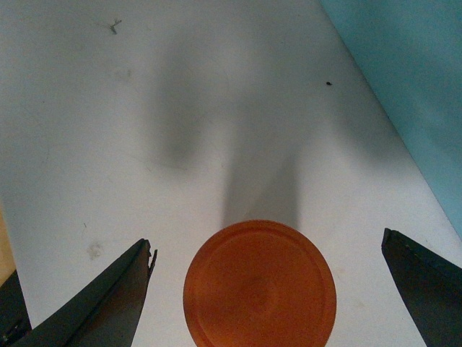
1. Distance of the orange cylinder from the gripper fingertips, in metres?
0.019 m away.
